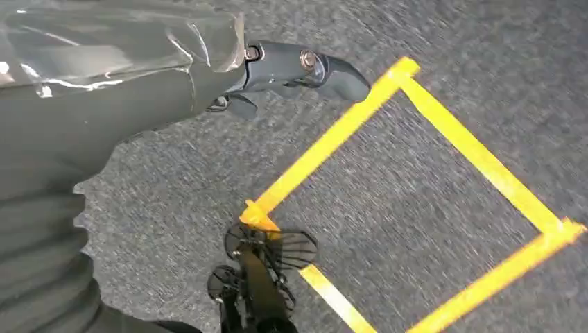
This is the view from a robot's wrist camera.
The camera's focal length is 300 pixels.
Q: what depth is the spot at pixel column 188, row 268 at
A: 57.0 cm
